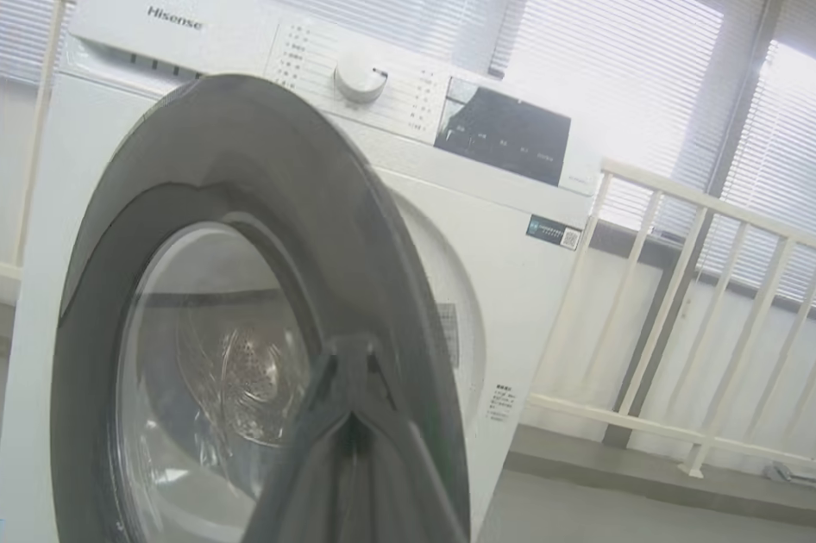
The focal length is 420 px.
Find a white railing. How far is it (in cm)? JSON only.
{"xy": [707, 440], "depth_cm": 162.7}
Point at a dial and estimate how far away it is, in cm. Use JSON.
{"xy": [359, 71], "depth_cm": 43.5}
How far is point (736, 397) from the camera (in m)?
1.646
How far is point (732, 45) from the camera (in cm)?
156.3
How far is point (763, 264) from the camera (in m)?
1.557
